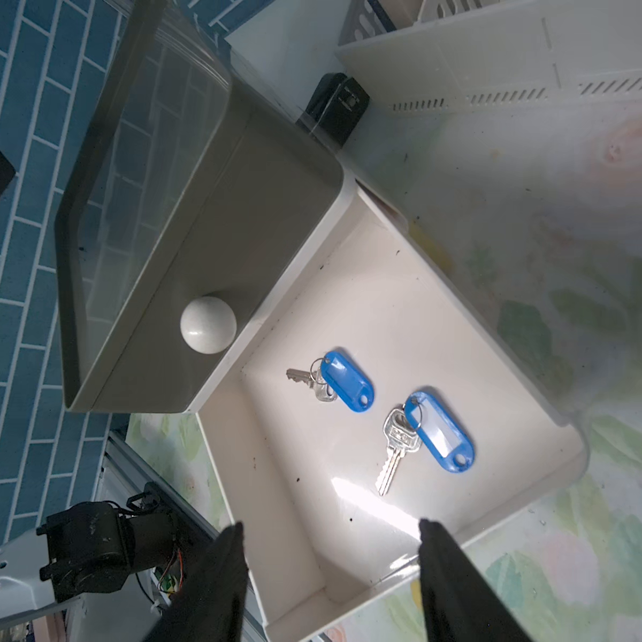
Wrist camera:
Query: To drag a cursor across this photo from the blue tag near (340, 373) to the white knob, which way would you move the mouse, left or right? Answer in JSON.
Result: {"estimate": "left"}
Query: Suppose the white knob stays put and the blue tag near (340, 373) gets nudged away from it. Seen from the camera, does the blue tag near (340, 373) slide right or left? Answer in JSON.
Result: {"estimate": "right"}
